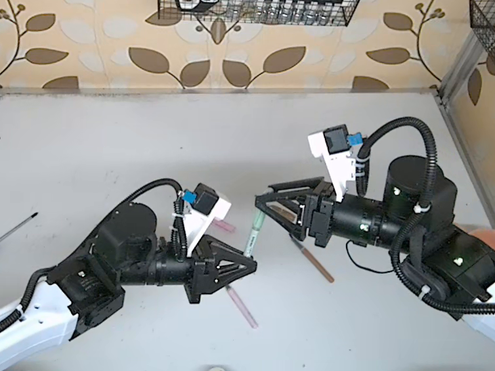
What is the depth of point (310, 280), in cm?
91.3
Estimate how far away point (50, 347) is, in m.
0.548
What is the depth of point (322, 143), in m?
0.605
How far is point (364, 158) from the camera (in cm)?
60.0
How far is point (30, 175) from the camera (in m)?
1.075
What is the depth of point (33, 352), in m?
0.532
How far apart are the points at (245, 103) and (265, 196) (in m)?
0.613
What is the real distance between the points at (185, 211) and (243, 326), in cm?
34.2
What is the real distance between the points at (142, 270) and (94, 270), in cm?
6.2
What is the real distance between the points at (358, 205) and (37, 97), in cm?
87.8
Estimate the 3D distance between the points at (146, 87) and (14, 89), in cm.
35.0
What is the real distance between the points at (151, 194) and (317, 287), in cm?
41.1
